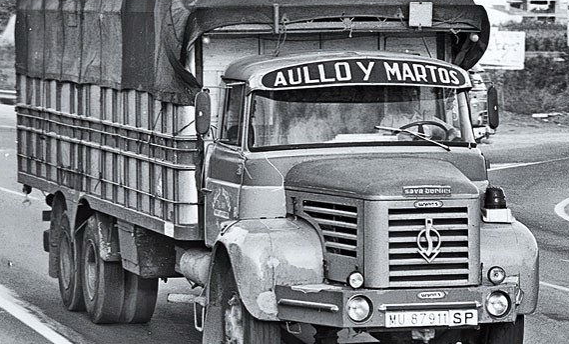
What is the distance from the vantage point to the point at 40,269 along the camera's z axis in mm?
17405

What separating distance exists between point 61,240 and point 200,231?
3.97 meters

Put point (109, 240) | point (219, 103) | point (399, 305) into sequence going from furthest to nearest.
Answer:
point (109, 240) > point (219, 103) > point (399, 305)

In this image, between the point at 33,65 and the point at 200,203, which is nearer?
the point at 200,203

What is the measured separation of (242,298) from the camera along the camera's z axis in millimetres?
10104

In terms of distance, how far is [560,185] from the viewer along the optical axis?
30386mm

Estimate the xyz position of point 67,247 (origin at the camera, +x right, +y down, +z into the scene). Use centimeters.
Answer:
(-232, 80, 1509)

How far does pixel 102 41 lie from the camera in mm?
13889

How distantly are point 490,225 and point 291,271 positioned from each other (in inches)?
61.4

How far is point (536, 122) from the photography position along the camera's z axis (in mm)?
50634

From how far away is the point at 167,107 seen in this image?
1208 cm

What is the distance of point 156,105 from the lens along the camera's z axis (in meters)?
12.3

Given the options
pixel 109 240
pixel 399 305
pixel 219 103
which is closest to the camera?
pixel 399 305

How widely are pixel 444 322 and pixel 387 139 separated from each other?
5.72 feet

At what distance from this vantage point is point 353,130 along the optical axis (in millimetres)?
10906

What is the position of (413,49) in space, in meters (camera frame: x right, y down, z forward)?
(1.13, -1.07, 12.32)

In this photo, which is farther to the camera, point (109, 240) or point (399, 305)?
point (109, 240)

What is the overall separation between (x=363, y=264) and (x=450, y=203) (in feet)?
2.42

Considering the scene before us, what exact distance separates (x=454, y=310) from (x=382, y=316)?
516mm

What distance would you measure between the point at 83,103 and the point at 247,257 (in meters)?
4.88

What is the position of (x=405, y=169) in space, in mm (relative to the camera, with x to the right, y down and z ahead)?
(867, -18, 10069)

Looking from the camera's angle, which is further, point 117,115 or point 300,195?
point 117,115

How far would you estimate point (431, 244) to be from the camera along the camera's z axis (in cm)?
975
